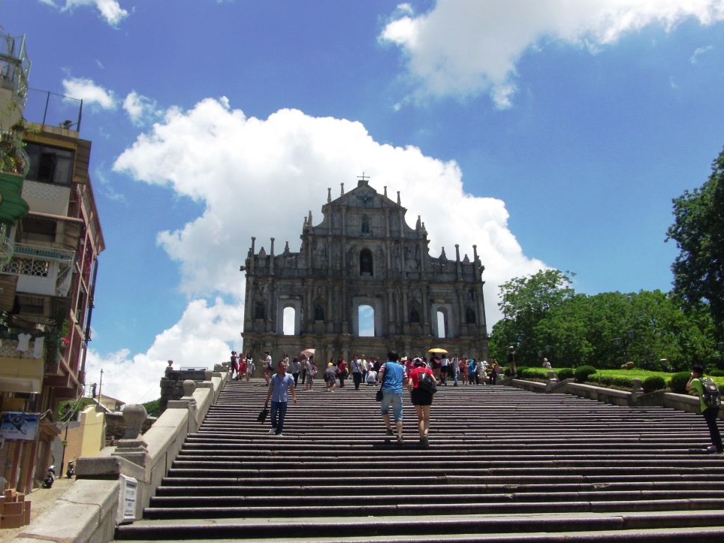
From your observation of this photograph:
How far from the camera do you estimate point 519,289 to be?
49213 mm

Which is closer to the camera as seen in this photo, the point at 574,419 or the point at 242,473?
the point at 242,473

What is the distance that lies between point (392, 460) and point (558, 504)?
2.82 m

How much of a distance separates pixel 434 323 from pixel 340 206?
10.5 metres

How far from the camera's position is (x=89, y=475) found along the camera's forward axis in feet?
22.6

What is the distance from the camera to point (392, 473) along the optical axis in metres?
9.28

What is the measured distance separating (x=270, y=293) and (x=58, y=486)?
1930 cm

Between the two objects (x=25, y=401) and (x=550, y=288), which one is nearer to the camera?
(x=25, y=401)

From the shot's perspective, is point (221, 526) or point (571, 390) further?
point (571, 390)

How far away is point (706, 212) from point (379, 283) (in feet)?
69.7

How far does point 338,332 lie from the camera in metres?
42.1

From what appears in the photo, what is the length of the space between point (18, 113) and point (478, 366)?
21348mm

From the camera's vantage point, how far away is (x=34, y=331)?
1811 centimetres

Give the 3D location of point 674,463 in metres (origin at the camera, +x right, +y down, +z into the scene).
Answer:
(5.03, 3.08, 10.35)

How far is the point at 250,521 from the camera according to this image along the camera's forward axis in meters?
7.21

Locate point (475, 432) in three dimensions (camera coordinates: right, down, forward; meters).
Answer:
(2.27, 3.21, 12.85)

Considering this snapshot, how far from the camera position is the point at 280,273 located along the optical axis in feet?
141

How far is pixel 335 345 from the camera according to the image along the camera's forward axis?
41.7m

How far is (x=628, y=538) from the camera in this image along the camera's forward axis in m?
6.76

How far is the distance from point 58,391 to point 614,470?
21438 millimetres

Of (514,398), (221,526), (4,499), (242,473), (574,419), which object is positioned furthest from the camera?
(514,398)

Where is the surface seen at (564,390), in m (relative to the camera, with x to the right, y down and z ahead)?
(7.10, 4.19, 22.57)

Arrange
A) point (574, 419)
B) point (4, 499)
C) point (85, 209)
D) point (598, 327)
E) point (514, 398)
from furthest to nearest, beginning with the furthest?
point (598, 327) > point (85, 209) > point (514, 398) > point (574, 419) > point (4, 499)
